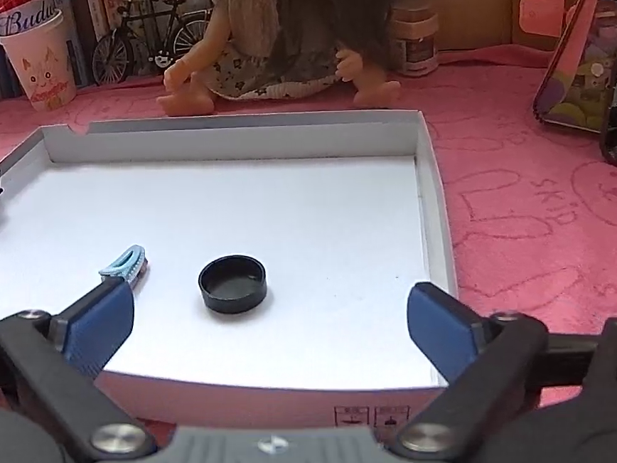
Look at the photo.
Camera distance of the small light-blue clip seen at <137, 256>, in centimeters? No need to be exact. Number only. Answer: 28
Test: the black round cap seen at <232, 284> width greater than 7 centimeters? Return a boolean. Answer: false
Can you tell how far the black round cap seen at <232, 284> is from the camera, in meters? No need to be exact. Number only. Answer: 0.26
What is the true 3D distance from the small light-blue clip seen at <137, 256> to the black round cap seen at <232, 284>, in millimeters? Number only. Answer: 57
